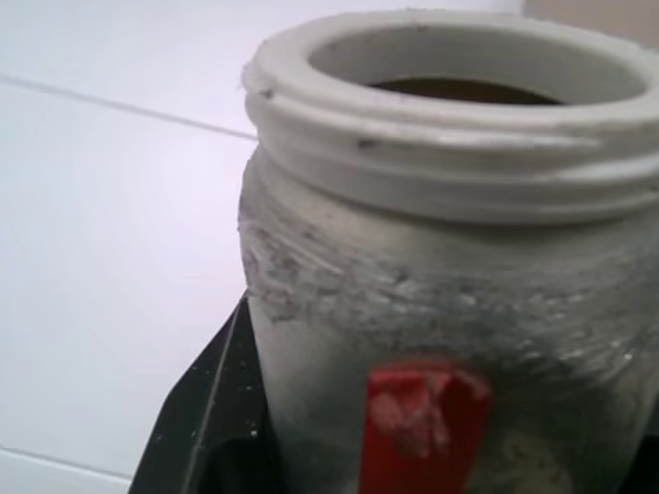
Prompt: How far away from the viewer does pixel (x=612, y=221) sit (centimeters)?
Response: Depth: 5.4cm.

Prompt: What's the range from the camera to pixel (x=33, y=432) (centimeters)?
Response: Looks like 53.7cm.

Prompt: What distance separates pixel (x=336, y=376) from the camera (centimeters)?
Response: Somewhere near 5.6cm.

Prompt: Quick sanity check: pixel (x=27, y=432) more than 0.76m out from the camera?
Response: no

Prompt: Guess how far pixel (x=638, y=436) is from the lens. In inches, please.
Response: Roughly 2.3in from the viewpoint.

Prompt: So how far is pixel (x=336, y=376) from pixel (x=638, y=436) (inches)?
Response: They're about 1.4in apart.

